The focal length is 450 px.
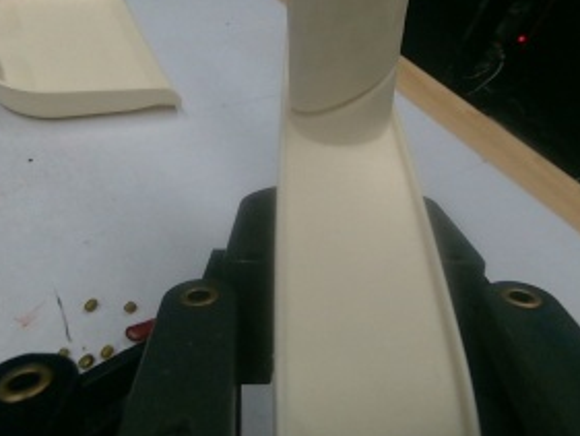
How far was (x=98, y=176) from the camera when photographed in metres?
0.231

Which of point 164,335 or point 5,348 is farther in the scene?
point 5,348

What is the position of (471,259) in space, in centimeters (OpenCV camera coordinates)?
(3.4, 0.8, 8.3)

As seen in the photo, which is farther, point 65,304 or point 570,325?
point 65,304

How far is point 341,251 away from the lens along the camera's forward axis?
82mm

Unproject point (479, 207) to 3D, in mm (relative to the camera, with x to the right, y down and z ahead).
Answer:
(122, -7, 285)

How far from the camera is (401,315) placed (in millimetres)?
73

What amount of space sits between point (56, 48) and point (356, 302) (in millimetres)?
310

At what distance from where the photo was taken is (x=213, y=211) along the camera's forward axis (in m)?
0.231

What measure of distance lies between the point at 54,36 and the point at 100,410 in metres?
0.321

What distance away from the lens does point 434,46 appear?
1.519 metres

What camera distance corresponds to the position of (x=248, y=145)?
0.276 metres

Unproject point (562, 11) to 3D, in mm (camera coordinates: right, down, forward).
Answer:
(938, -711, 1509)

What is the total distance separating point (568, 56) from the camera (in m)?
1.502

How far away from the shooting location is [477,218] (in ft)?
0.907

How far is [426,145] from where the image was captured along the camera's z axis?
12.65 inches

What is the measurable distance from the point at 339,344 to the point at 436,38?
5.367 feet

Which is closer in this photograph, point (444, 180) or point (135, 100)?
point (135, 100)

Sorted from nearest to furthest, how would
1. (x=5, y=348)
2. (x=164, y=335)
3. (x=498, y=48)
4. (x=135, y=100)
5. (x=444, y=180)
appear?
1. (x=164, y=335)
2. (x=5, y=348)
3. (x=135, y=100)
4. (x=444, y=180)
5. (x=498, y=48)

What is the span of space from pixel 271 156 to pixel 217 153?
3.3 centimetres

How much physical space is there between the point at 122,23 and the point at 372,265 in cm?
34.0

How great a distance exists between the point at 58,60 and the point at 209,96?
0.325ft

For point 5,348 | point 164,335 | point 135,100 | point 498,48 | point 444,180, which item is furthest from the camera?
point 498,48
